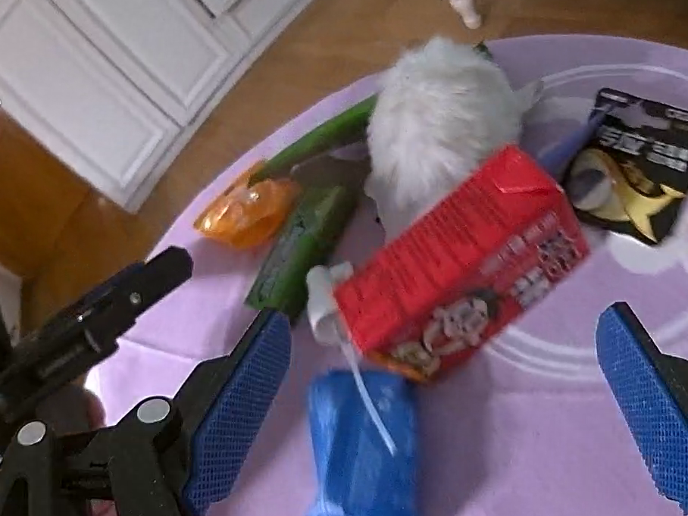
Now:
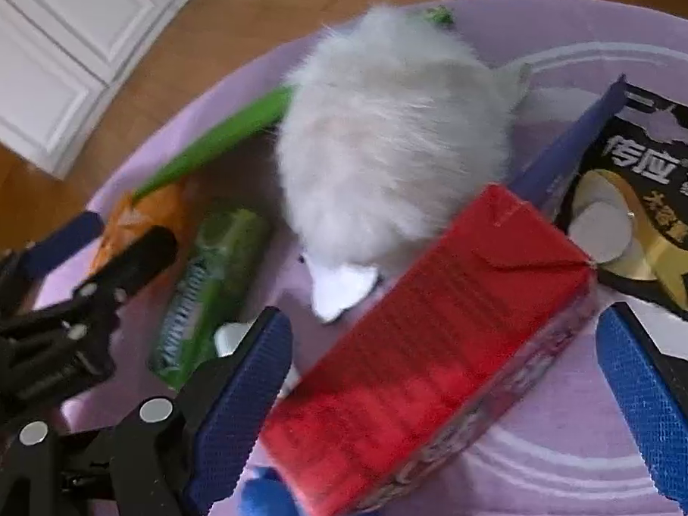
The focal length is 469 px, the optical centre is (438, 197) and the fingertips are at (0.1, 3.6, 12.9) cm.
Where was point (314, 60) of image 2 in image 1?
[394, 69]
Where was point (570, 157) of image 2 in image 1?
[574, 145]
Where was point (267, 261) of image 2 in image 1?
[351, 225]
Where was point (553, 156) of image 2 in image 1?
[561, 144]
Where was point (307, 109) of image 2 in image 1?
[391, 97]
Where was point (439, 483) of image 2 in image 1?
[467, 372]
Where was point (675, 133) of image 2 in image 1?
[643, 120]
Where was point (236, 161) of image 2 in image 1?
[333, 148]
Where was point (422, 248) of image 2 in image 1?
[459, 180]
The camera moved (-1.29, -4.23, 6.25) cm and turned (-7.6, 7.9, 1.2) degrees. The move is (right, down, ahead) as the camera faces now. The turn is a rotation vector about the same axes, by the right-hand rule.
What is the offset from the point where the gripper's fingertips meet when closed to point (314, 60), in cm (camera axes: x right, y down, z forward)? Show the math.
Same point in image 1: (394, 69)
Lens distortion: small
Without the rotation = (394, 69) rotated by (7.6, -7.9, -1.2) degrees = (320, -3)
Disparity in y = -3 - 60 = -63 px
Pixels from centre = -3 - 197 = -200 px
Depth = (focal length * move down - pixels from centre * move ahead) / disparity = (469 * (-4.23) - (-200) * 6.25) / (-63) = (-1983.87 - (-1250)) / (-63) = -733.87 / (-63) = 11.6 cm
Right of the camera ~ -3.2 cm
Down from the camera ~ -3.6 cm
From the fingertips = (right, down, depth) - fingertips = (-3.2, -3.6, 11.6) - (0.1, 3.6, 12.9) = (-3.3, -7.2, -1.3) cm
Between the fingers? no
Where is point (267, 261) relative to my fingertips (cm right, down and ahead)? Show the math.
Same point in image 1: (351, 225)
Lens distortion: small
Without the rotation = (351, 225) rotated by (7.6, -7.9, -1.2) degrees = (282, 165)
Disparity in y = 165 - 261 = -96 px
Pixels from centre = 165 - 197 = -32 px
Depth = (focal length * move down - pixels from centre * move ahead) / disparity = (469 * (-4.23) - (-32) * 6.25) / (-96) = (-1983.87 - (-200)) / (-96) = -1783.87 / (-96) = 18.6 cm
Right of the camera ~ -7.1 cm
Down from the camera ~ 2.7 cm
From the fingertips = (right, down, depth) - fingertips = (-7.1, 2.7, 18.6) - (0.1, 3.6, 12.9) = (-7.2, -0.9, 5.7) cm
Between the fingers? no
